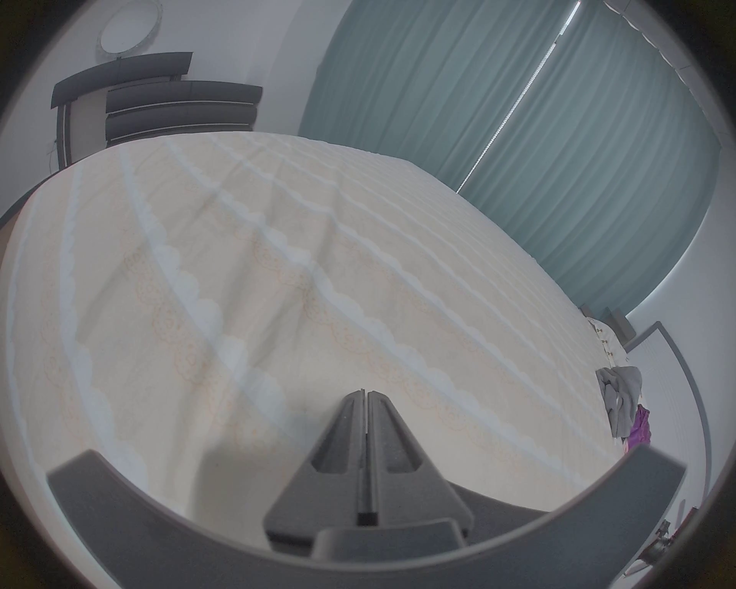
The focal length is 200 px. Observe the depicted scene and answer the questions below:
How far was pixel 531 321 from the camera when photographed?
27.4 cm

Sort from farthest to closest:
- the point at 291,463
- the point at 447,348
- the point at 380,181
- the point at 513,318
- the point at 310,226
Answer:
the point at 380,181, the point at 513,318, the point at 310,226, the point at 447,348, the point at 291,463

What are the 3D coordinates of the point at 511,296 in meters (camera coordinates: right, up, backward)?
(0.248, -0.003, -0.294)

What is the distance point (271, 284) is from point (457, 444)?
0.506ft

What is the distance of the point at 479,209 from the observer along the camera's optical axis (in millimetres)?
1163

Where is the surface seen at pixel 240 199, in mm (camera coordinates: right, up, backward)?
(-118, 90, -158)

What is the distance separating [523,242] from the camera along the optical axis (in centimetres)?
110.9

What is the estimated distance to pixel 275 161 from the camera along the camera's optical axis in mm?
245

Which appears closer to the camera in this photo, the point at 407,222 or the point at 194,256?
the point at 194,256

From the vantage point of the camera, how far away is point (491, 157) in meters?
0.97

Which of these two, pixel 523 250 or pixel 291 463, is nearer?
pixel 291 463

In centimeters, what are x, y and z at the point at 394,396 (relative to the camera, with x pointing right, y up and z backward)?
(1.6, -5.8, -10.6)

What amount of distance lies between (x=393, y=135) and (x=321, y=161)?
1.29 m

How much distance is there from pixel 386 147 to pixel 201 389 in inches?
65.33

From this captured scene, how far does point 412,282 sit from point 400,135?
1506 millimetres

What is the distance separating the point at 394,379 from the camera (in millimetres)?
113

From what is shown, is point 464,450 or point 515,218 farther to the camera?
point 515,218

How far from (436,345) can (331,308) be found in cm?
8.4

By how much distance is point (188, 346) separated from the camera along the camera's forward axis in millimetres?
74

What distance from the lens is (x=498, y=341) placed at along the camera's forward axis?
18.8cm

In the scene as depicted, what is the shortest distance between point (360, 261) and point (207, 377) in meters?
0.14

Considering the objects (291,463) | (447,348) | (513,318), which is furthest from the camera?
(513,318)

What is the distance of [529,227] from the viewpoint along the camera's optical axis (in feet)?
3.44
